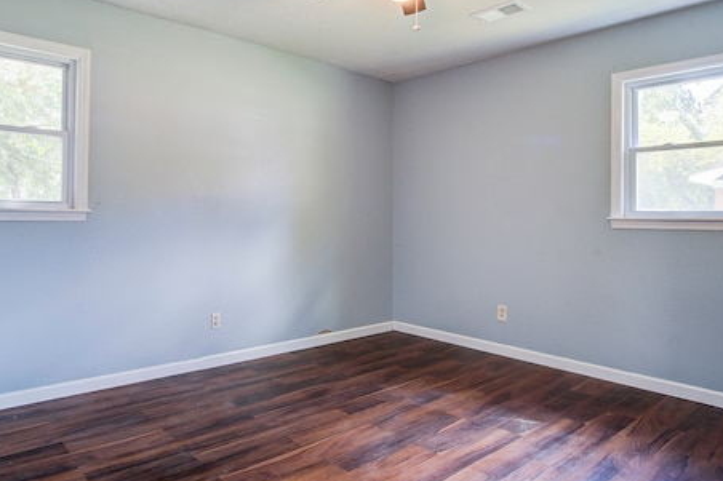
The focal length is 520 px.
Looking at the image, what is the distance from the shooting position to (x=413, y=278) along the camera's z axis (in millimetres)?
5342

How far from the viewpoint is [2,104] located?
116 inches

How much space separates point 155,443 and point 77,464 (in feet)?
1.25

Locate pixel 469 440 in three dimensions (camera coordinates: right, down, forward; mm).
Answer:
(566, 1071, 2940)

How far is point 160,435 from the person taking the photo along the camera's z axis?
2765mm

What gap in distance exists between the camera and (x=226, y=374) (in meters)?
3.83

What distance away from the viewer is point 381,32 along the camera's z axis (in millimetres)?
3976

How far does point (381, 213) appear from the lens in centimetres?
539

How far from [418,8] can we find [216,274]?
2.38m

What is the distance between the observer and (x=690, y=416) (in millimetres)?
3432

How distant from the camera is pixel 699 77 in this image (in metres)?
3.71

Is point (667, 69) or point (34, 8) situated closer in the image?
point (34, 8)

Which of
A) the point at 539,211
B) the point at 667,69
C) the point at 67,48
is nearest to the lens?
the point at 67,48

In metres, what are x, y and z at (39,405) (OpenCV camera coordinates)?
(-1.98, 1.01, 3.06)

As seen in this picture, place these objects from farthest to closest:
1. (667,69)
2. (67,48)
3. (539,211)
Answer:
(539,211), (667,69), (67,48)

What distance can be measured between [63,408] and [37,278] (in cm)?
81

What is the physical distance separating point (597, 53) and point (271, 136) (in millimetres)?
2589

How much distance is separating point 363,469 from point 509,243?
2648 mm

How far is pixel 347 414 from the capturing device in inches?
126

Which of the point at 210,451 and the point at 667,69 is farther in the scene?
the point at 667,69

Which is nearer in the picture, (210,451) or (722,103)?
(210,451)

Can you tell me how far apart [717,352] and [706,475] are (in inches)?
47.6

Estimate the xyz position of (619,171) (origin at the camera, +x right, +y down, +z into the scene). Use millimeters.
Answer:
(1839, -503, 3973)
